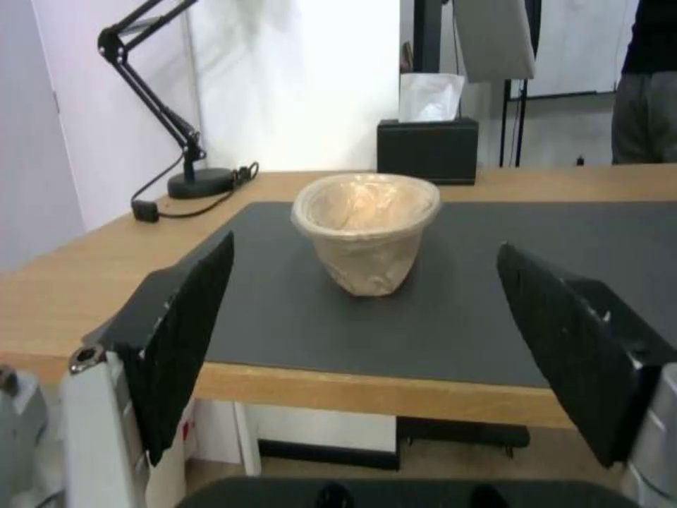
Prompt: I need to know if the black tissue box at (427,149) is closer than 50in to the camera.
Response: yes

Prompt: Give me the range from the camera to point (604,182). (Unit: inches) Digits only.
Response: 25.5

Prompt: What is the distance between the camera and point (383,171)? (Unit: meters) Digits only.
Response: 0.708

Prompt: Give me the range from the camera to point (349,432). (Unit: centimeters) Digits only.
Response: 115.2

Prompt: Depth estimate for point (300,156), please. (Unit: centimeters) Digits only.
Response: 89.7

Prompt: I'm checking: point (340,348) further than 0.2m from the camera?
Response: yes

